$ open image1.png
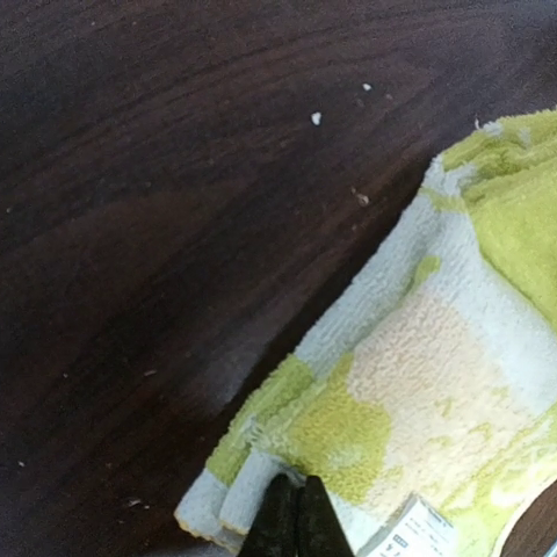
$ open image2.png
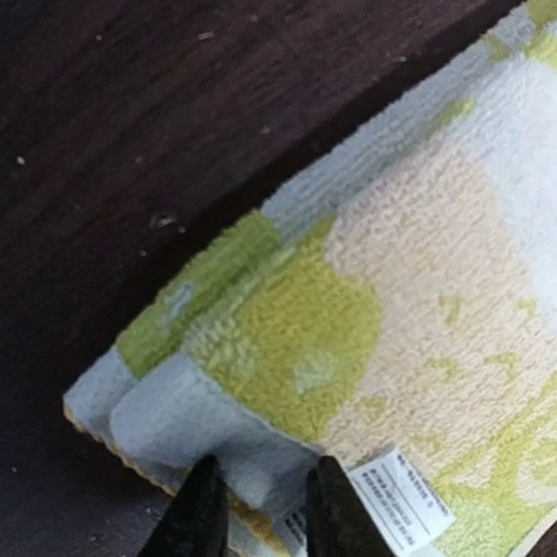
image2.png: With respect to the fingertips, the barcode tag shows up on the right side of the frame.
